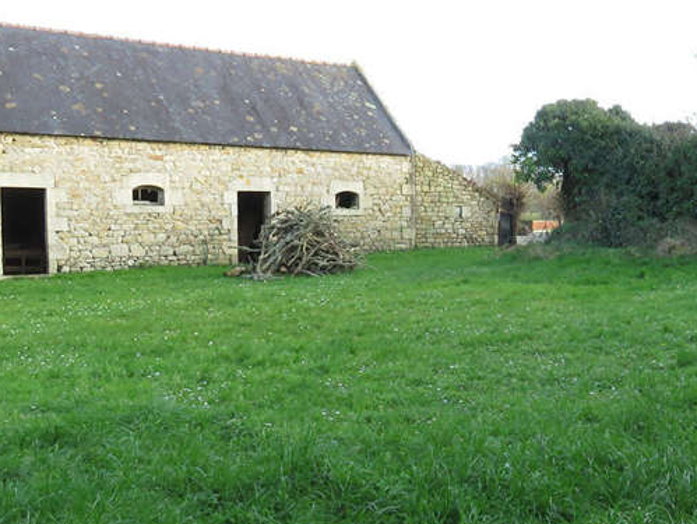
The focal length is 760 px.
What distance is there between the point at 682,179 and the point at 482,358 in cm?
1109

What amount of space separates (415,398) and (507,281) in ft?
25.9

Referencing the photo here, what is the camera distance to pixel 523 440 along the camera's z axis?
4.70 m

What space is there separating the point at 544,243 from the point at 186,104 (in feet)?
33.1

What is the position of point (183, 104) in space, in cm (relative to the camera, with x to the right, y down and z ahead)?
(-416, -412, 2110)

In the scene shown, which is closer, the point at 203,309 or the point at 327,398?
the point at 327,398

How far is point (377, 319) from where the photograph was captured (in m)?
9.84

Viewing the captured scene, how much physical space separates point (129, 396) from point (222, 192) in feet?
48.3

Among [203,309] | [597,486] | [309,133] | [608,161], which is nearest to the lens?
[597,486]

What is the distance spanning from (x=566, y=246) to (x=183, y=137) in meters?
9.96

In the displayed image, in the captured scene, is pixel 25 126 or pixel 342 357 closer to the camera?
pixel 342 357

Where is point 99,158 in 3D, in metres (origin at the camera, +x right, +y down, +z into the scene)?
(-5.71, -2.43, 19.40)

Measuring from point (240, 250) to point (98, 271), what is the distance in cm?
402

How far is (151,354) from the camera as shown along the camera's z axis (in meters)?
8.23

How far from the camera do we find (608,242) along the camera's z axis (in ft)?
56.2

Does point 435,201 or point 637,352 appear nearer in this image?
point 637,352

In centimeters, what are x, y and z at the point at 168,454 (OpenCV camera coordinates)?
(-105, 117, 484)

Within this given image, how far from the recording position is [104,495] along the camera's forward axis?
169 inches

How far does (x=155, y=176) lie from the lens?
20.0m

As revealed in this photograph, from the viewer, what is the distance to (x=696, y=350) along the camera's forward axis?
6705 mm

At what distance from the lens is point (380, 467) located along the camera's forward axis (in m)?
4.44

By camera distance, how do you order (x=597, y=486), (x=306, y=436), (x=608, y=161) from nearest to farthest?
1. (x=597, y=486)
2. (x=306, y=436)
3. (x=608, y=161)

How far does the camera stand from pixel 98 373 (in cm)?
730
